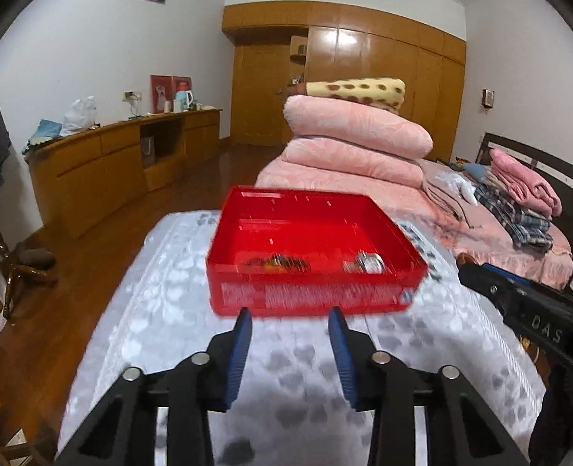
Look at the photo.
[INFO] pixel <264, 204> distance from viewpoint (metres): 0.425
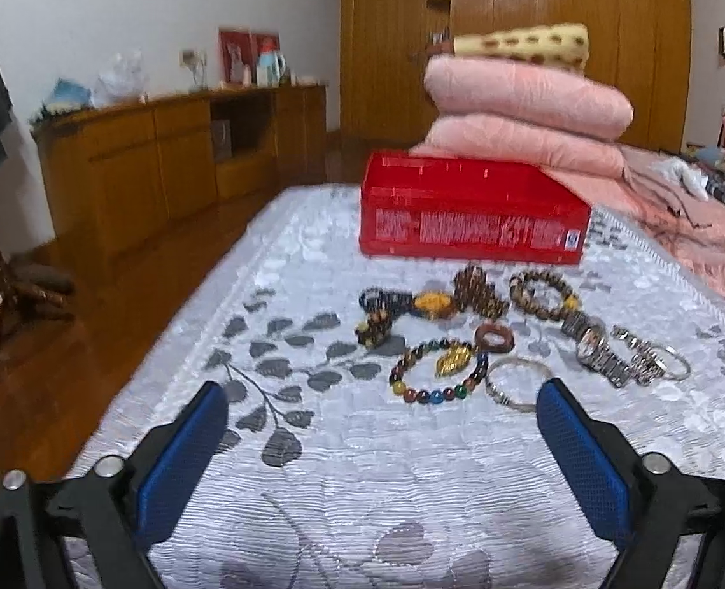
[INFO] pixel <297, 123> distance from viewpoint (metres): 2.547
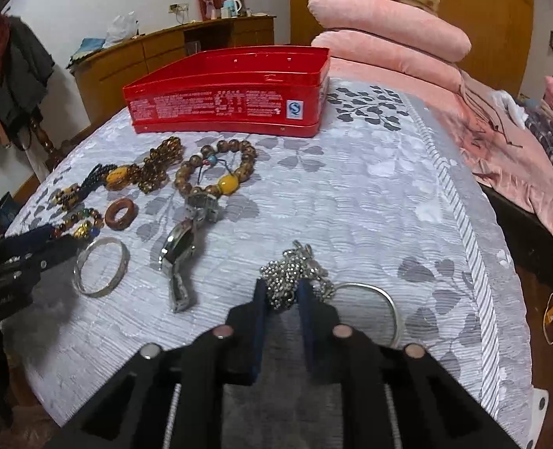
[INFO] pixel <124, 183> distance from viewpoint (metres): 0.194
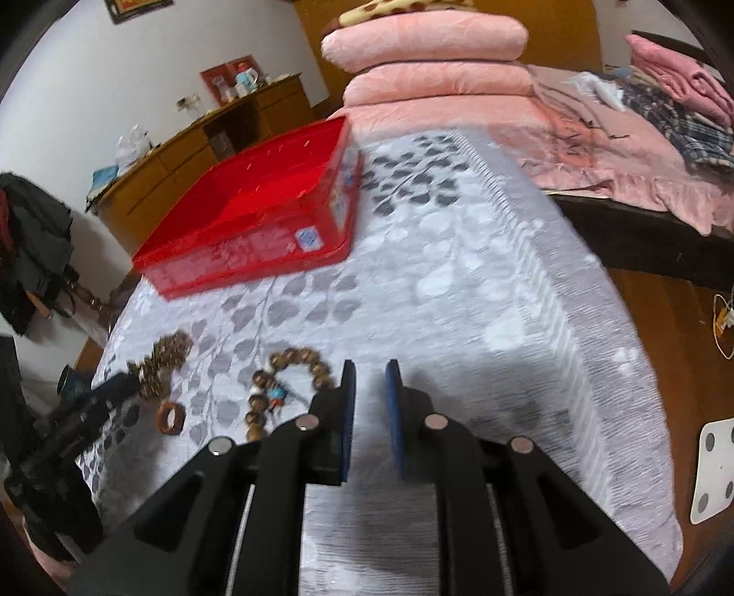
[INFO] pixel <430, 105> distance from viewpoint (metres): 0.666
